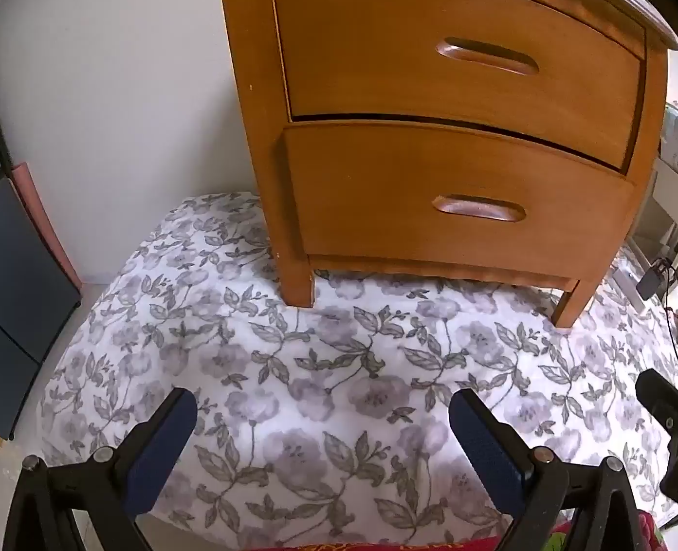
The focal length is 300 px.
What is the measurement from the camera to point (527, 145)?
218 millimetres

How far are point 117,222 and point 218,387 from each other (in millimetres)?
959

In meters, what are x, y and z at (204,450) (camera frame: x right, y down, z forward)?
(-0.159, 0.205, 0.284)

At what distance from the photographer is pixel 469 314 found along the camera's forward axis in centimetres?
41.6

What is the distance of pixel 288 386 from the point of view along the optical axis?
1.142ft

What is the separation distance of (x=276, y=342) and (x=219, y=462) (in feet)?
0.58

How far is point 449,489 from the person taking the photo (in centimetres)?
24.4

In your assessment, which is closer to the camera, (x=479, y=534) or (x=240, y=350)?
(x=479, y=534)

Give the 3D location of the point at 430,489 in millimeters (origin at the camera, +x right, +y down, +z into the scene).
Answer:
(102, 222, 246)

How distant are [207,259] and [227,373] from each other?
0.870 feet

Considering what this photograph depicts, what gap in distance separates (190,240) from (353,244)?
44.1 cm

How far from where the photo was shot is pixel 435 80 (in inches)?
8.65

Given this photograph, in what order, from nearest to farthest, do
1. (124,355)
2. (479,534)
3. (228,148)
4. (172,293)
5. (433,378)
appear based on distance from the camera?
(479,534) < (433,378) < (124,355) < (172,293) < (228,148)

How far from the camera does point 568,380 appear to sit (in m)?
0.32

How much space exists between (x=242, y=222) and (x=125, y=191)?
565 mm

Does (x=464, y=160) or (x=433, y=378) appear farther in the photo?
(x=433, y=378)

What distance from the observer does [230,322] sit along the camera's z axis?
0.42m

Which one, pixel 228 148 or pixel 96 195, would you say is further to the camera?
pixel 96 195

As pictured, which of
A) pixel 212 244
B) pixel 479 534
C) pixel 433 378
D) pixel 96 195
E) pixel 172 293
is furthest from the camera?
pixel 96 195

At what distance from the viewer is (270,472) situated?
26.9cm

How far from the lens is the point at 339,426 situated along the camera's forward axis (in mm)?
309

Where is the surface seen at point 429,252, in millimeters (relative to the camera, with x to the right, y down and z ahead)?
(99, -26, 319)

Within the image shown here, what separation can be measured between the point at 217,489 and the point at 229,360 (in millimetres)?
178
